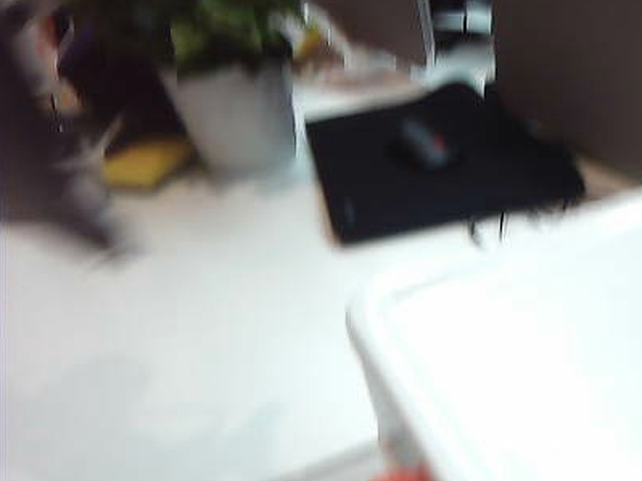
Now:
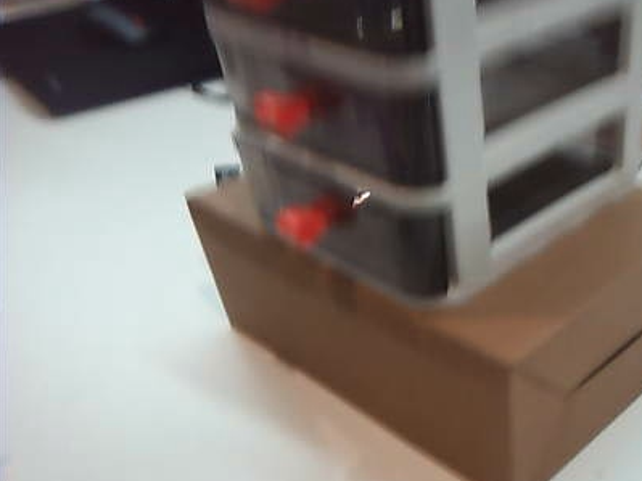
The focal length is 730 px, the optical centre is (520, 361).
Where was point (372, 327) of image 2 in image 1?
out of view
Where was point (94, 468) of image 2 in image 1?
out of view
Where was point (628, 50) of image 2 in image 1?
out of view
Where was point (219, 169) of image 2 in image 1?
hidden
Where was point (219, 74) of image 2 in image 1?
[497, 214]
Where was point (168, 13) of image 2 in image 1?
[472, 128]
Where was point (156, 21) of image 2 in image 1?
[457, 142]
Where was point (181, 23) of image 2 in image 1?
[480, 142]
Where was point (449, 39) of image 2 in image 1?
out of view
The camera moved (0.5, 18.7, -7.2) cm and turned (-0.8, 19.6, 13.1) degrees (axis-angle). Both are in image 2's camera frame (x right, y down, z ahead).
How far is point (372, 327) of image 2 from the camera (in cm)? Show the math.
Match in image 1: out of view, so can't triangulate
Depth ≈ 33.8 cm
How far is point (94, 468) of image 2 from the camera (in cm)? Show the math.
Match in image 1: out of view, so can't triangulate
Depth ≈ 36.9 cm
